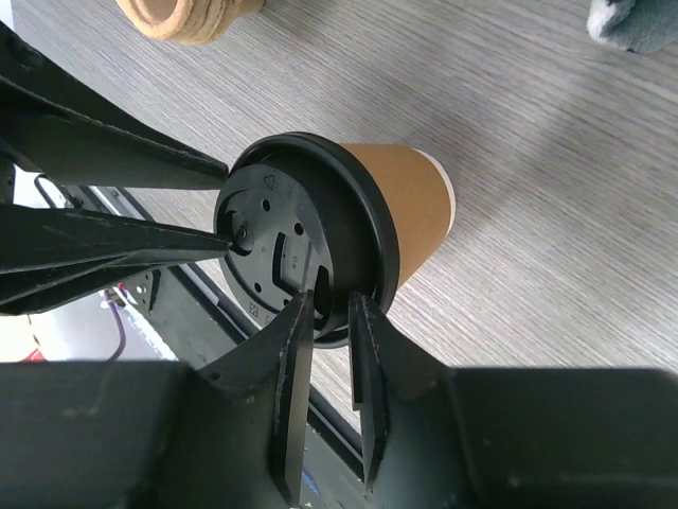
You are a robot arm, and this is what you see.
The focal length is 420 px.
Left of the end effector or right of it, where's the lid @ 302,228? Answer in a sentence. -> With the gripper as reference, the lid @ 302,228 sits to the left.
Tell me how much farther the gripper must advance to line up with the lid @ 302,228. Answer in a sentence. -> The fingertips would draw level with the lid @ 302,228 after a forward move of 0.8 inches.
